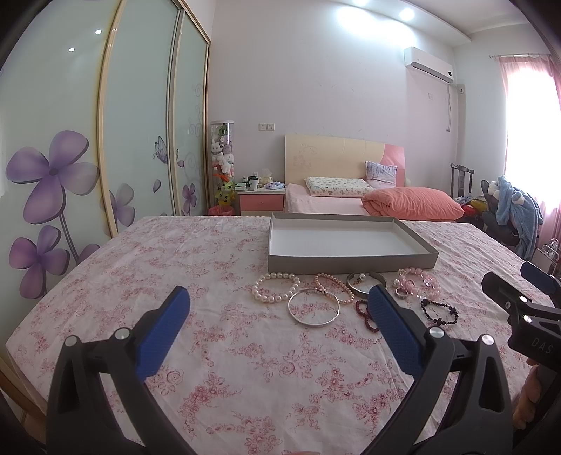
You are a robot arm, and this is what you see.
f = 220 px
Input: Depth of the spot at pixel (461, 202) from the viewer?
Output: The spot at pixel (461, 202) sits about 182.3 centimeters away.
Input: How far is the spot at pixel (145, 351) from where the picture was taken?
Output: Looks like 5.9 centimeters.
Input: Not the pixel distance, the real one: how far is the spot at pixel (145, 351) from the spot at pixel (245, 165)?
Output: Close to 240.0 centimeters.
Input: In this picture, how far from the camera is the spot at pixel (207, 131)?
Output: It's 214.0 centimeters away.
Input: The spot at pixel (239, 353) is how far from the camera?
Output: Its depth is about 19.8 centimeters.
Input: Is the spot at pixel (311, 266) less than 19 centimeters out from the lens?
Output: no
